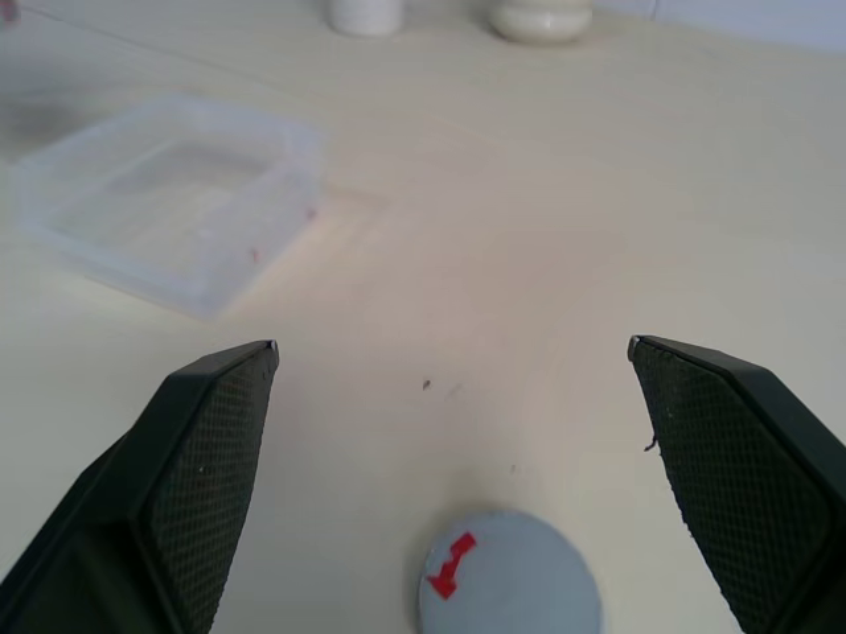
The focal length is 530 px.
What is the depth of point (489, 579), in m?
0.136
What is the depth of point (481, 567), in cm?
13.9
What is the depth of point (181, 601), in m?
0.062
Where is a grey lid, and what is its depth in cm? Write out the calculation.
Location: (510, 579)
Endpoints: (421, 571), (590, 571)
Size in pixels = 590 - 421 = 169 px
Actual size ≈ 4.4 cm
Distance from the camera = focal length × actual size / size in pixels = 530 × 4.4 / 169 = 13.8 cm
